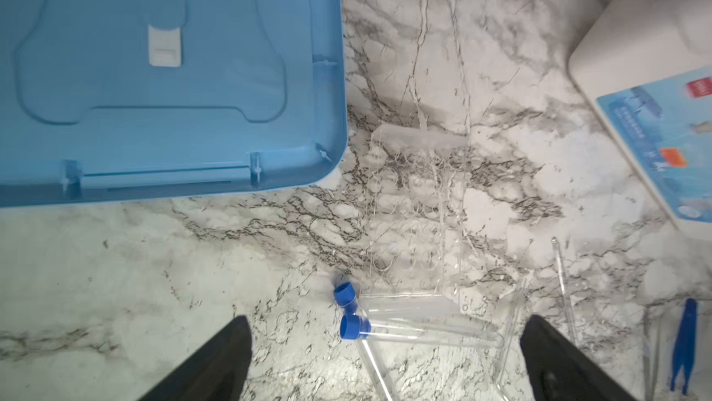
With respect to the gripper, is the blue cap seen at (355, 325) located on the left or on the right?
left

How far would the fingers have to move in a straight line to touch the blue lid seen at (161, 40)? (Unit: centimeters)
23.0

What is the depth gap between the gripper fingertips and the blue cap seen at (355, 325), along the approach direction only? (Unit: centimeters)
7.1

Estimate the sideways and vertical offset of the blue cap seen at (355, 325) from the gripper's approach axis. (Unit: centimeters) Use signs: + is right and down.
(-2.0, 9.2)

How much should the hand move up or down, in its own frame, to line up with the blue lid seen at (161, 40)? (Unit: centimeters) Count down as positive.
-8.0

